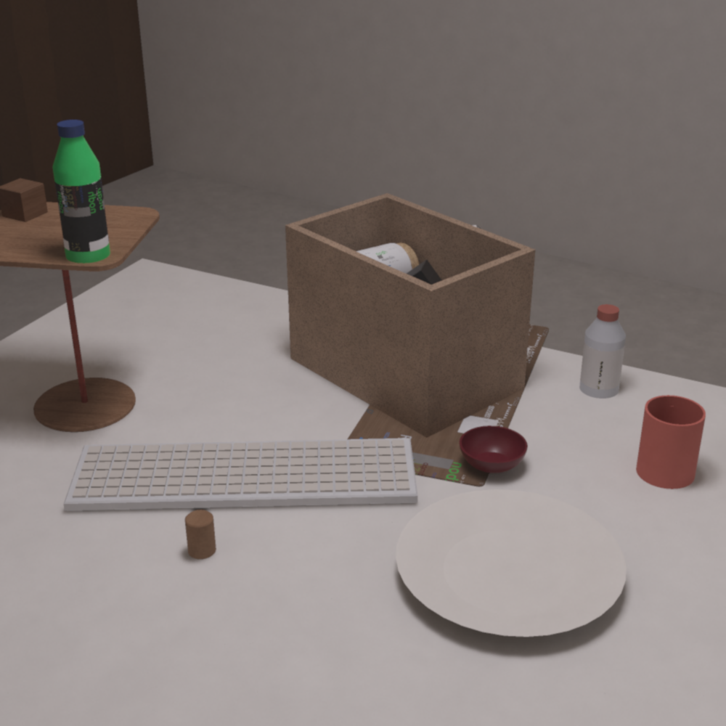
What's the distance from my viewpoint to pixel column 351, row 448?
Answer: Looks like 1.42 m.
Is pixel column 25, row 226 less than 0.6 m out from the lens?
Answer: No
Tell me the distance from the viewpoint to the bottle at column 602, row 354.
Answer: The depth is 1.53 m.
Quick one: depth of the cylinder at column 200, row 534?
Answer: About 1.23 m from the camera.
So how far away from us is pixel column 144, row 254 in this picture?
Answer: I'd estimate 4.11 m.
